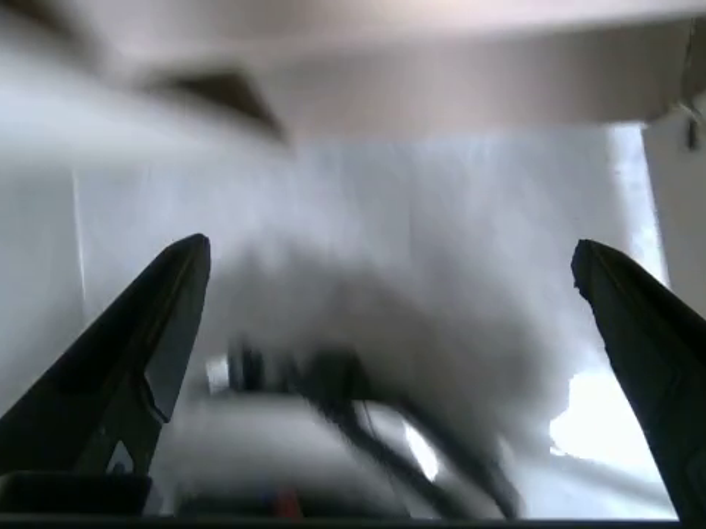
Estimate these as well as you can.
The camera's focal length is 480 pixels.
### Farther one, the point at (571,227) or the point at (294,306)?
[1] the point at (294,306) [2] the point at (571,227)
[1] the point at (294,306)

### Given 400 mm, is the point at (169,206) nearer the camera than that?
[1] Yes [2] No
[2] No

### Depth reading at the point at (464,197)?
[1] 643 mm [2] 292 mm [3] 433 mm [4] 954 mm
[1] 643 mm

### What distance separates the point at (262,473) from the camera?
[1] 968 mm [2] 511 mm
[2] 511 mm

### Depth to the point at (493,224), please.
[1] 638 mm [2] 1253 mm [3] 325 mm
[1] 638 mm

### Kindly provide the distance between the point at (493,224) and the point at (464,197).
[1] 79 mm [2] 23 mm [3] 53 mm [4] 35 mm
[3] 53 mm

